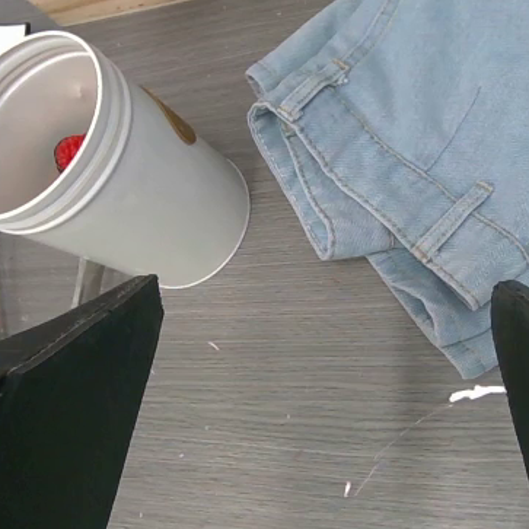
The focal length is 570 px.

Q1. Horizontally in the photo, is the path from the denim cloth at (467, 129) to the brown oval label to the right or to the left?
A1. left

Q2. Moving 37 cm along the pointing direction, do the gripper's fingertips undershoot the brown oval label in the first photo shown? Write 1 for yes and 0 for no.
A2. 0

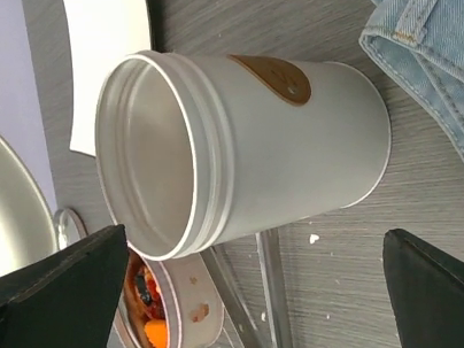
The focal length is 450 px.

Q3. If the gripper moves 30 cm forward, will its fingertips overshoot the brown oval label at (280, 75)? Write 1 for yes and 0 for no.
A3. 1

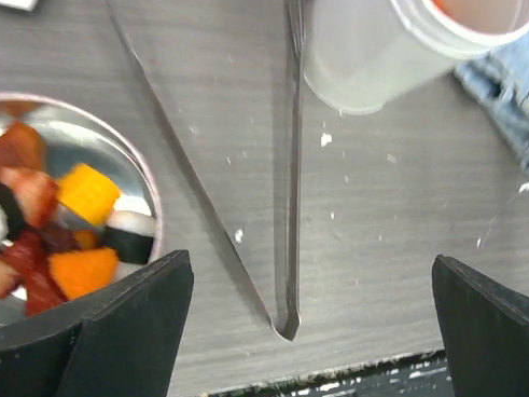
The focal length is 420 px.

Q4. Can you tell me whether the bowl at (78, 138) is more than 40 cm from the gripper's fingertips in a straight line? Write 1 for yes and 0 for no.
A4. 0

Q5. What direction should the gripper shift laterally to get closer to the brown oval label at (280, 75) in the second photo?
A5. right

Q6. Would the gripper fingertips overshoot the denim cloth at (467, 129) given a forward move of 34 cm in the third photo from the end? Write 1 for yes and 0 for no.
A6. 1

